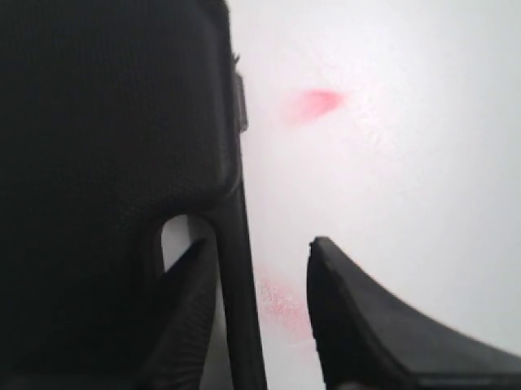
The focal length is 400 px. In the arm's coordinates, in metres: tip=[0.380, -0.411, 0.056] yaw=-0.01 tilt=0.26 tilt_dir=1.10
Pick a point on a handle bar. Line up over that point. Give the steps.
Handle bar: pixel (242, 292)
Going straight down, the gripper lands at: (252, 246)
Gap right in the image ≈ -0.004 m
Gap up in the image ≈ -0.017 m
Image right, in the arm's axes = (cos(yaw), sin(yaw)) = (cos(-0.01), sin(-0.01)) = (1.000, -0.010)
Image up, in the arm's axes = (-sin(yaw), cos(yaw)) = (0.010, 1.000)
Move = gap right × image right + gap up × image up = -0.004 × (1.000, -0.010) + (-0.017) × (0.010, 1.000) = (-0.004, -0.017) m
Target = tip + move = (0.380, -0.411) + (-0.004, -0.017) = (0.376, -0.428) m
Distance to move = √((-0.004)² + (-0.017)²) = 0.017 m
Already lined up (within 0.02 m)? 0.017 < 0.02, so yes
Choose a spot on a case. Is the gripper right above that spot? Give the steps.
Case: pixel (106, 145)
Going straight down, the gripper lands at: (252, 246)
Gap right in the image ≈ -0.050 m
Gap up in the image ≈ 0.040 m
Image right, in the arm's axes = (cos(yaw), sin(yaw)) = (cos(-0.01), sin(-0.01)) = (1.000, -0.010)
Image up, in the arm's axes = (-sin(yaw), cos(yaw)) = (0.010, 1.000)
Move = gap right × image right + gap up × image up = -0.050 × (1.000, -0.010) + 0.040 × (0.010, 1.000) = (-0.050, 0.041) m
Target = tip + move = (0.380, -0.411) + (-0.050, 0.041) = (0.330, -0.370) m
Distance to move = √((-0.050)² + 0.041²) = 0.065 m
Lined up (within 0.02 m)? 0.065 ≥ 0.02, so no
